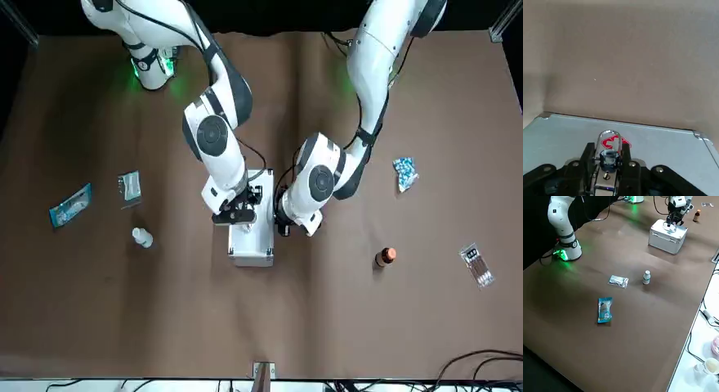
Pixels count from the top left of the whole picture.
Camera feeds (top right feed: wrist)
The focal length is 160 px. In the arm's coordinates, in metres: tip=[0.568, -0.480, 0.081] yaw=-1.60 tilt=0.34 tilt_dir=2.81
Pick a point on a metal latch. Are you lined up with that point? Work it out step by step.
Metal latch: pixel (609, 157)
Going straight down, the gripper lands at: (608, 151)
Gap right in the image ≈ 0.004 m
Gap up in the image ≈ 0.013 m (measured parallel to the ground, though from here the point appears below the landing spot)
Image right, in the arm's axes = (cos(yaw), sin(yaw)) = (cos(-1.60), sin(-1.60)) = (-0.029, -1.000)
Image up, in the arm's axes = (-sin(yaw), cos(yaw)) = (1.000, -0.029)
Move = gap right * image right + gap up * image up = 0.004 * (-0.029, -1.000) + 0.013 * (1.000, -0.029) = (0.013, -0.004) m
Target = tip + move = (0.568, -0.480) + (0.013, -0.004) = (0.581, -0.484) m
Distance to move = sqrt(0.013^2 + (-0.004)^2) = 0.014 m
Lined up (within 0.02 m)? 0.014 < 0.02, so yes
